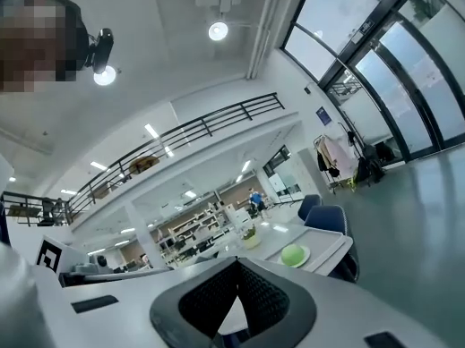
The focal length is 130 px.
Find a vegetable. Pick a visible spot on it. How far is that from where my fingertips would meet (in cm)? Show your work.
Where the fingertips would meet: at (228, 256), depth: about 10.7 cm
Vegetable: at (293, 253), depth: about 49.7 cm
Forward = object depth - fingertip depth = 49.7 - 10.7 = 39.0 cm
Right of the fingertips: about 23.3 cm
Down from the fingertips: about 19.0 cm
Straight-line distance = sqrt(forward^2 + right^2 + down^2) = sqrt(39.0^2 + 23.3^2 + 19.0^2) = 49.2 cm
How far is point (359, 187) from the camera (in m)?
2.450
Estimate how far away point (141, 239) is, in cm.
278.2
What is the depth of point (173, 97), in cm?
343.5
